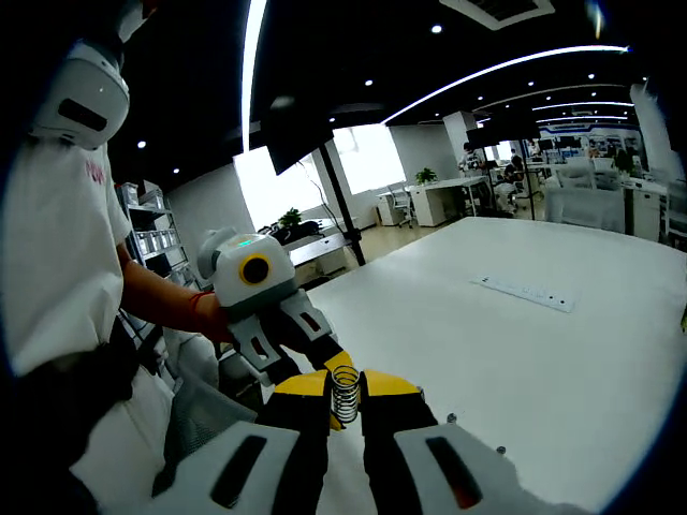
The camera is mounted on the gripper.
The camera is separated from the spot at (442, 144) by 553.2 centimeters.
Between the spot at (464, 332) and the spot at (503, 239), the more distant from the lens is the spot at (503, 239).
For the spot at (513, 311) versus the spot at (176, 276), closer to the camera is the spot at (513, 311).
